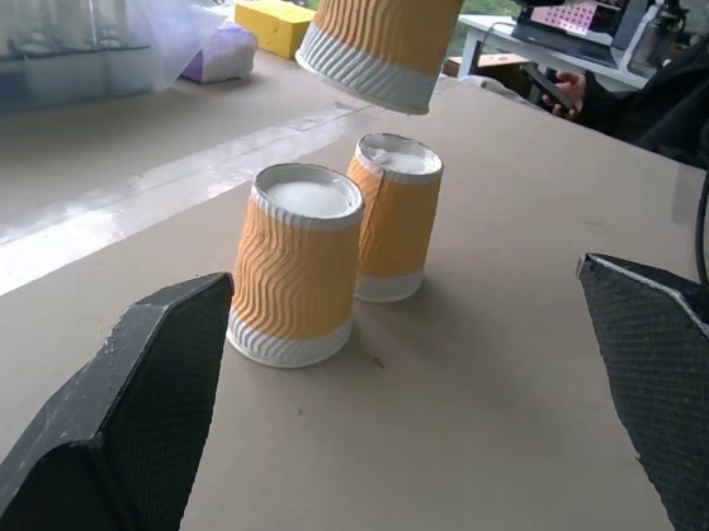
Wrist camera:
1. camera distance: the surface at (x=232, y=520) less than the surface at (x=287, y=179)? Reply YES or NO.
YES.
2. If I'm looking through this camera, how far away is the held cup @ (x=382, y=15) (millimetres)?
About 231 millimeters.
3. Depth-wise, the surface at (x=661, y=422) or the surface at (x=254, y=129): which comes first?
The surface at (x=661, y=422).
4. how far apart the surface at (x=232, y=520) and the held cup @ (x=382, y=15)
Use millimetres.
222 millimeters
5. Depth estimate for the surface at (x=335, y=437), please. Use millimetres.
The camera is 222 millimeters from the surface at (x=335, y=437).
